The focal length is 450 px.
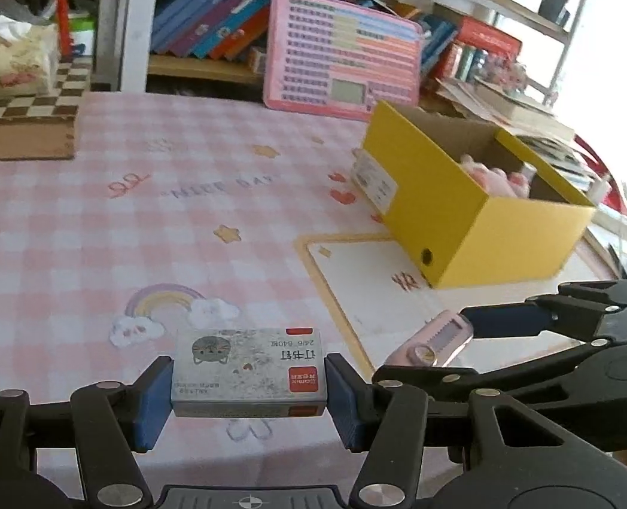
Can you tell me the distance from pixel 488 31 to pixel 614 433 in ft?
3.444

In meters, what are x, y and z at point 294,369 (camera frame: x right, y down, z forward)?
(-0.006, 0.038, 0.143)

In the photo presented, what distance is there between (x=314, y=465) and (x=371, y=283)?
0.197 meters

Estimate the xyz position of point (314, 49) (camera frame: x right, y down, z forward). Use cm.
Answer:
(1.1, -35.6, 71.9)

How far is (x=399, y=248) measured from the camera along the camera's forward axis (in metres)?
0.493

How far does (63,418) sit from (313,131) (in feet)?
2.133

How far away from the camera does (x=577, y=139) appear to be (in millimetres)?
1171

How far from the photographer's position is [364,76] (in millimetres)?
772

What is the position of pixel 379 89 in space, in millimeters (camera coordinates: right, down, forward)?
(131, -308, 794)

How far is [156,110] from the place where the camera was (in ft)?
1.972

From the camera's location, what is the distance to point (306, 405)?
5.34 inches

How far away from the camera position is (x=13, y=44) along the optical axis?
0.406 metres

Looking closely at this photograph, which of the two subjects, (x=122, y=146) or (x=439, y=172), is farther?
(x=122, y=146)

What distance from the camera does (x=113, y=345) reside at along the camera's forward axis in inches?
11.29

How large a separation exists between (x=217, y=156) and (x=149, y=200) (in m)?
0.137

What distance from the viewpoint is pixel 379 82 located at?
2.593 feet

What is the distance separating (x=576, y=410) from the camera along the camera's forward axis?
113 mm

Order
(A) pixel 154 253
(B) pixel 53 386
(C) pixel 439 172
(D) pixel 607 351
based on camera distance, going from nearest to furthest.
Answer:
(D) pixel 607 351
(B) pixel 53 386
(A) pixel 154 253
(C) pixel 439 172

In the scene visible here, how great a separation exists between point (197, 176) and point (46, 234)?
0.191m

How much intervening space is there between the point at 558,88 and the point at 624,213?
602mm

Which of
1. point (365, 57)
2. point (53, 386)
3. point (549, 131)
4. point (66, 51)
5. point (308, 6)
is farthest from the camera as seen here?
point (549, 131)

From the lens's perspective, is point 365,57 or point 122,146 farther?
point 365,57

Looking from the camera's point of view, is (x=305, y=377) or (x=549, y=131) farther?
(x=549, y=131)
